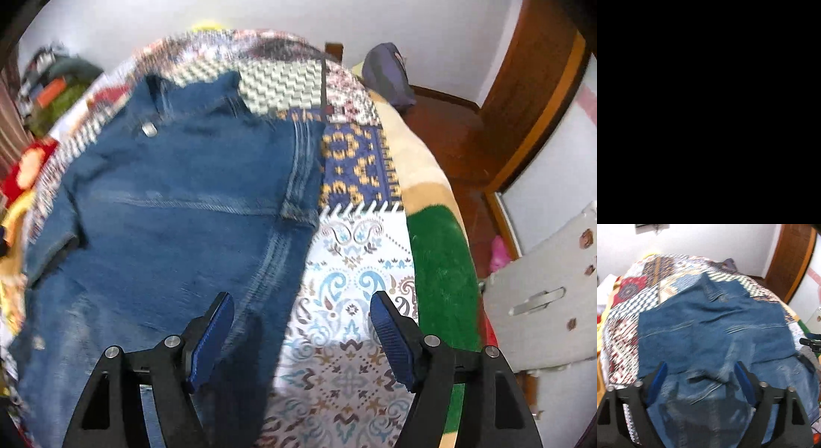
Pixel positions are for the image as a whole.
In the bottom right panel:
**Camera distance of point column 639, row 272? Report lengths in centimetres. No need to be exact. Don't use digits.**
forty centimetres

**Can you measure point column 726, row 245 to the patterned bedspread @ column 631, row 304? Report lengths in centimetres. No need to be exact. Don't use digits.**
one hundred fifty-nine centimetres

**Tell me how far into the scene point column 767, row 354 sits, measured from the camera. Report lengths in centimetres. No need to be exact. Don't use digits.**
twenty-two centimetres

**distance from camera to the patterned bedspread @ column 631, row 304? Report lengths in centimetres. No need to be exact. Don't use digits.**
twenty-nine centimetres

